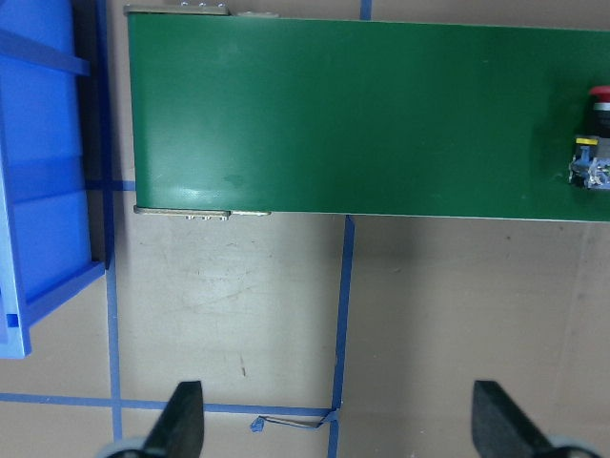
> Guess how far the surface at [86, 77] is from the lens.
Around 41.0cm.
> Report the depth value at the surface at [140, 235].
Around 44.3cm.
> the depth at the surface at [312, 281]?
Around 45.4cm.
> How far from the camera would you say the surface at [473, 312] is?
Around 46.1cm.
